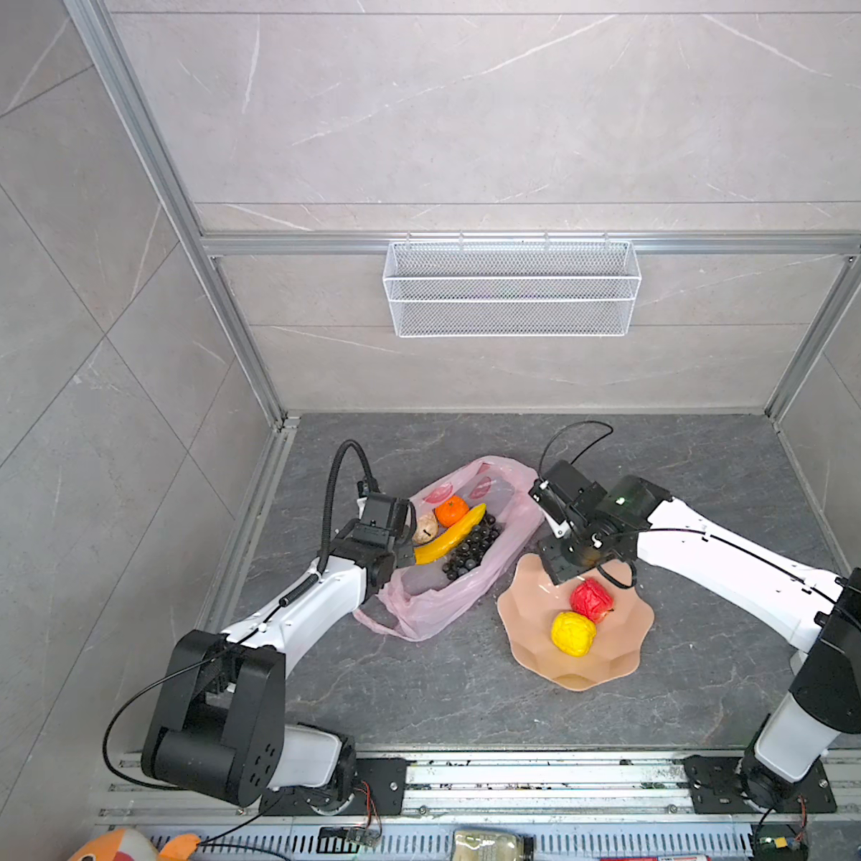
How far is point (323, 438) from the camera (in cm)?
119.0
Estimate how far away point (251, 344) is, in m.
1.101
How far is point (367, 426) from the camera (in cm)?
121.5
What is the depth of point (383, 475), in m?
1.119
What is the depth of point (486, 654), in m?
0.875
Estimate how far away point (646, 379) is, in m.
1.207
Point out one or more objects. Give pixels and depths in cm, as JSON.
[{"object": "yellow fake lemon", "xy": [570, 630], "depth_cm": 83.8}]
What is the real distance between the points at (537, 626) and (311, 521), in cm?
49.7
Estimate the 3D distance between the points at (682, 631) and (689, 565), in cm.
44.4
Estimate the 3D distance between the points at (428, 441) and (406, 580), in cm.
33.9
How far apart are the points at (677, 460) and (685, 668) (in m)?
0.450
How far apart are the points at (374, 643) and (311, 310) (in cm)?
65.9
